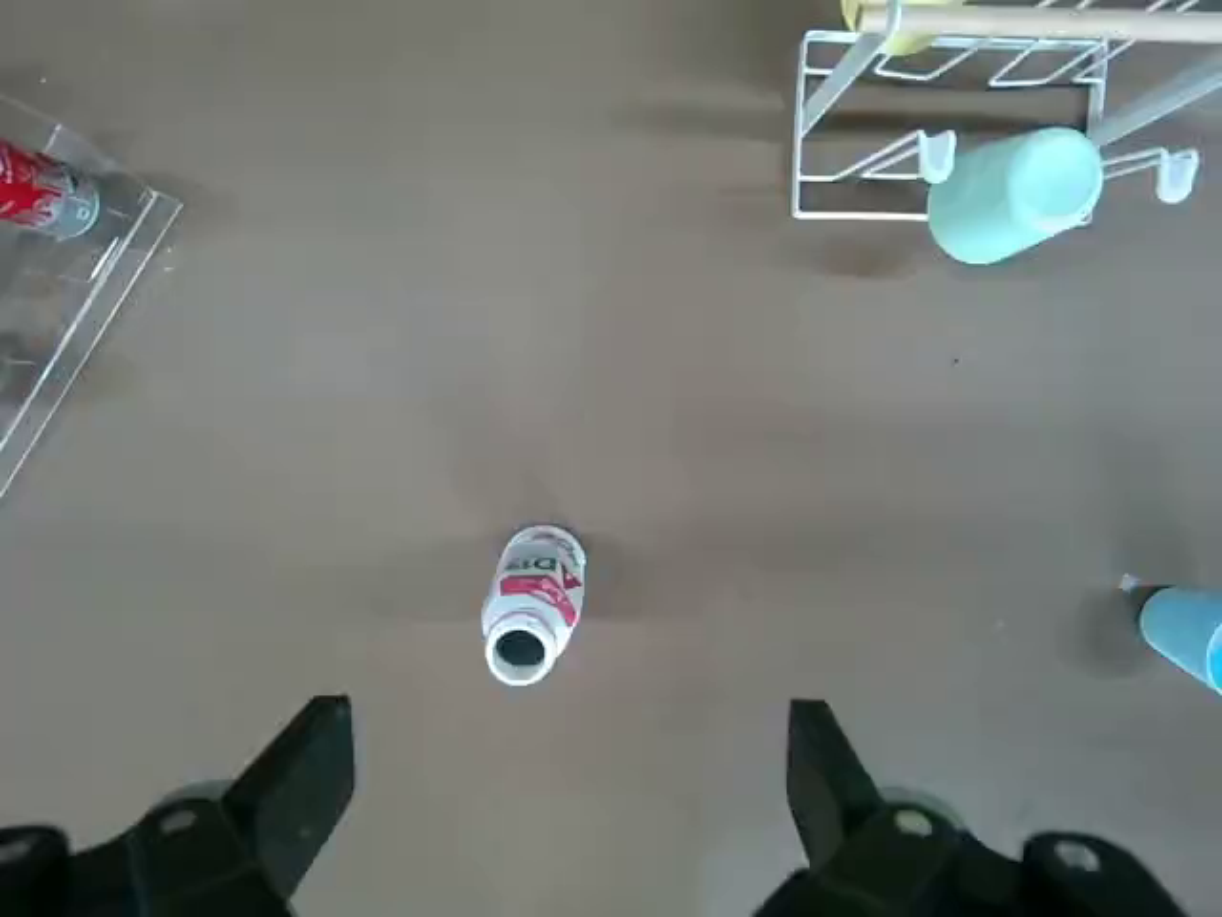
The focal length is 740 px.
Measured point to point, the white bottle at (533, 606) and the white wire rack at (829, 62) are 449 mm apart.
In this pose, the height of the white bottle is 190 mm.
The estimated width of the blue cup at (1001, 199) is 65 mm.
